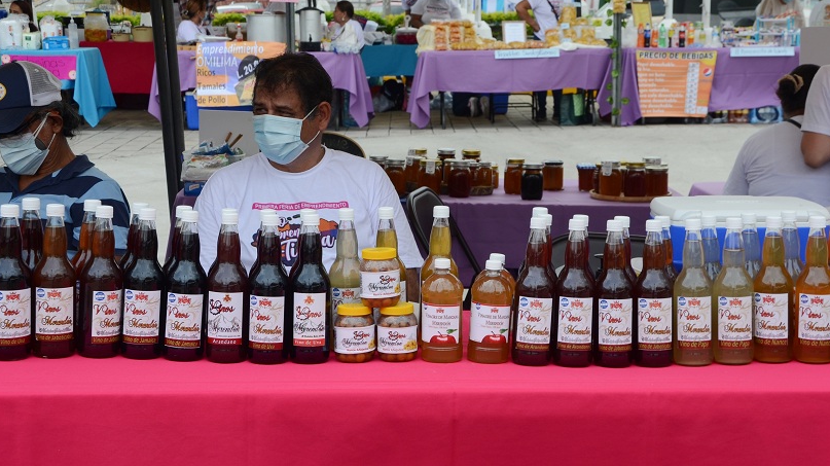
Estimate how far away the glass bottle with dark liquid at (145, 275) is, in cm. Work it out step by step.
Edges: (148, 208), (140, 358)
Actual span ≈ 32.8 cm
Apparent span = sqrt((148 - 140)^2 + (358 - 208)^2) = 150 px
Focal length ≈ 1010 px
Distance = focal length * actual span / apparent span = 1010 * 32.8 / 150 = 220.9 cm
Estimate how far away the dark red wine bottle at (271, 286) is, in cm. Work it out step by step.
Edges: (270, 209), (267, 363)
Actual span ≈ 33.0 cm
Apparent span = sqrt((270 - 267)^2 + (363 - 209)^2) = 154 px
Distance = focal length * actual span / apparent span = 1010 * 33.0 / 154 = 216.4 cm
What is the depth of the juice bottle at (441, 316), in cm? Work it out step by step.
Edges: (442, 258), (440, 363)
Actual span ≈ 23.1 cm
Apparent span = sqrt((442 - 440)^2 + (363 - 258)^2) = 105 px
Distance = focal length * actual span / apparent span = 1010 * 23.1 / 105 = 222.2 cm
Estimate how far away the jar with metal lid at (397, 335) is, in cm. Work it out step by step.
Edges: (399, 302), (399, 361)
Actual span ≈ 13.1 cm
Apparent span = 361 - 302 = 59 px
Distance = focal length * actual span / apparent span = 1010 * 13.1 / 59 = 224.3 cm
